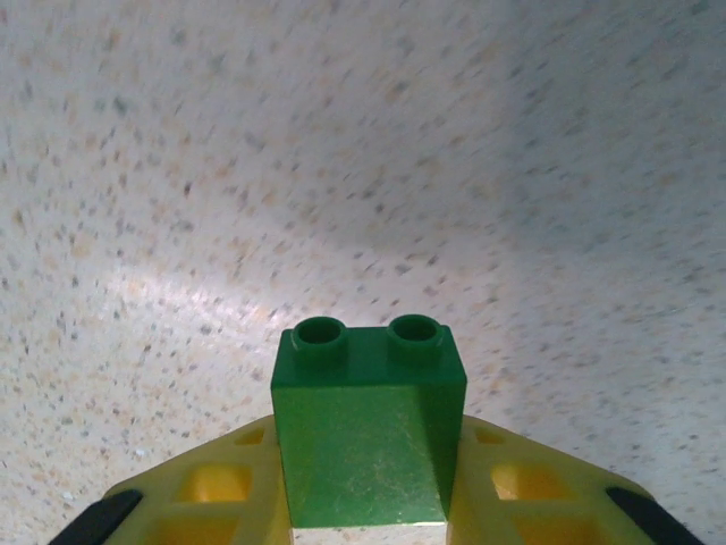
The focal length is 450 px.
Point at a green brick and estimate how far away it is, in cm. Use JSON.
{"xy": [369, 397], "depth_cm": 7.2}
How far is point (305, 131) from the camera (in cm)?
13.0
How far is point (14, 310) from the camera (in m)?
0.152
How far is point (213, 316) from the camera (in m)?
0.151
